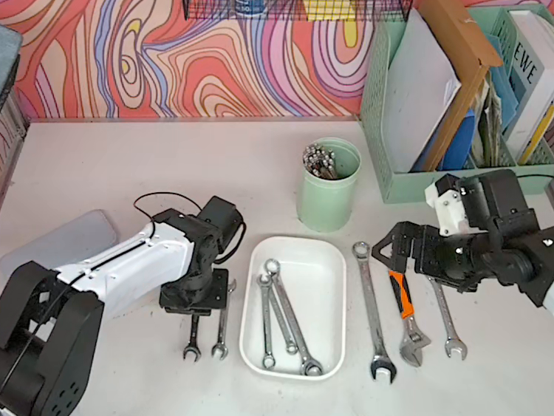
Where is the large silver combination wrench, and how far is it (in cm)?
(381, 363), 87.5 cm
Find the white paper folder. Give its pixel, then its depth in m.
(423, 68), 0.974 m
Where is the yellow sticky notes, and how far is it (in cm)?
(337, 4), 93.1 cm
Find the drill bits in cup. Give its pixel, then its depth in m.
(322, 162), 0.921 m
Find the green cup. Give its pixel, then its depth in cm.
(326, 202), 98.4 cm
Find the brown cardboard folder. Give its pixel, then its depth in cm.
(469, 55), 85.9 cm
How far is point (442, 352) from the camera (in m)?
0.90
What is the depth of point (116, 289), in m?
0.53
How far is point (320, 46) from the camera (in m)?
1.13
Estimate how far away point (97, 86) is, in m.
1.19
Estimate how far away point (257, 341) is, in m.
0.90
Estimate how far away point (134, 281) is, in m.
0.56
